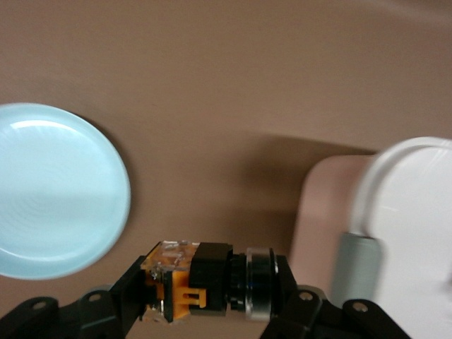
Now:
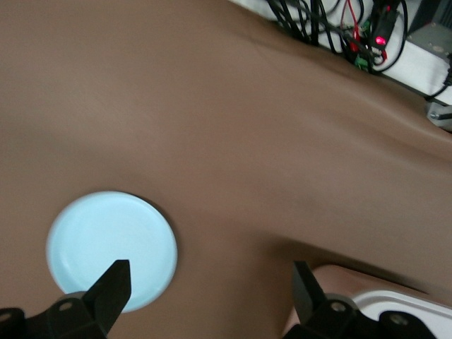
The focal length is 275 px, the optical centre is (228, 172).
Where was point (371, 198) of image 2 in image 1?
[364, 67]
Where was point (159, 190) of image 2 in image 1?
[83, 96]
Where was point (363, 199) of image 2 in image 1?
[355, 69]
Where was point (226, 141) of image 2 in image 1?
[163, 11]
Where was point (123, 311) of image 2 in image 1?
[73, 273]
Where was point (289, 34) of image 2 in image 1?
out of view
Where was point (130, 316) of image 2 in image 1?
[85, 278]
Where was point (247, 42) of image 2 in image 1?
out of view
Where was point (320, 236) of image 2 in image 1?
[313, 126]
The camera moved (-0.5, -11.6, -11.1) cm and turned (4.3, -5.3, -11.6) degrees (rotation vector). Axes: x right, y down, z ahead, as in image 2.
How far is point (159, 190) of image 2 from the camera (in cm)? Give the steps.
Same point in image 1: (83, 96)
Lens distortion: small
With the camera's turn undone = (83, 96) rotated by (-4.3, 5.3, 11.6) degrees = (131, 97)
Disparity in y = 97 - 190 = -93 px
Pixels from centre = 97 - 172 = -75 px
Depth = (focal length · move down - pixels from centre · move ahead) / disparity = (275 · (-11.6) - (-75) · (-11.1)) / (-93) = (-3190 - 832.5) / (-93) = -4022.5 / (-93) = 43.3 cm
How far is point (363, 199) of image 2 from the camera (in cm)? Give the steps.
Same point in image 1: (355, 69)
Lens distortion: small
With the camera's turn undone = (355, 69) rotated by (-4.3, 5.3, 11.6) degrees = (401, 118)
Disparity in y = 118 - 199 = -81 px
Pixels from centre = 118 - 172 = -54 px
Depth = (focal length · move down - pixels from centre · move ahead) / disparity = (275 · (-11.6) - (-54) · (-11.1)) / (-81) = (-3190 - 599.4) / (-81) = -3789.4 / (-81) = 46.8 cm
